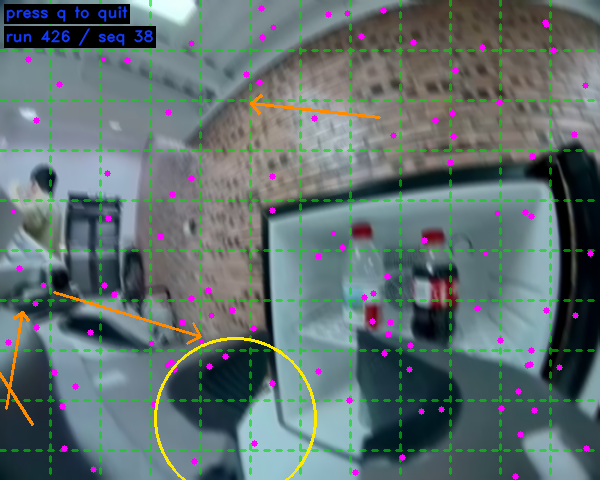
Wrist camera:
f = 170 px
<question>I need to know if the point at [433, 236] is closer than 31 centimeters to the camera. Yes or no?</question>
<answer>Yes</answer>
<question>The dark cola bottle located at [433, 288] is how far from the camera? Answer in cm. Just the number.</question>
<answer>16.9</answer>
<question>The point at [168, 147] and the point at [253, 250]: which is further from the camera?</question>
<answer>point at [168, 147]</answer>
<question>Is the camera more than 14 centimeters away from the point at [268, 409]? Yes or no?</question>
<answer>Yes</answer>
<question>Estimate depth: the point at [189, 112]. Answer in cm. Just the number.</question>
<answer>151.0</answer>
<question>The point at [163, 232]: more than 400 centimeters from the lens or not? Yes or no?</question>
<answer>No</answer>
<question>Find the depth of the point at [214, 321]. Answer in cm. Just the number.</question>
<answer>116.4</answer>
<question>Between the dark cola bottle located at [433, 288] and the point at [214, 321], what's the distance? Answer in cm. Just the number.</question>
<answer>139.8</answer>
